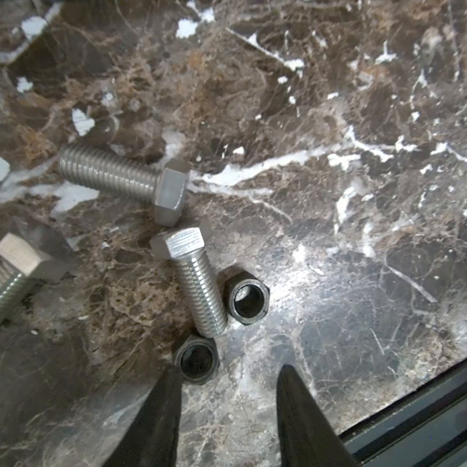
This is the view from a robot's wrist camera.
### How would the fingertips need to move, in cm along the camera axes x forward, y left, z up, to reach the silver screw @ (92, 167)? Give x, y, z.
[0.9, 5.3, 7.5]

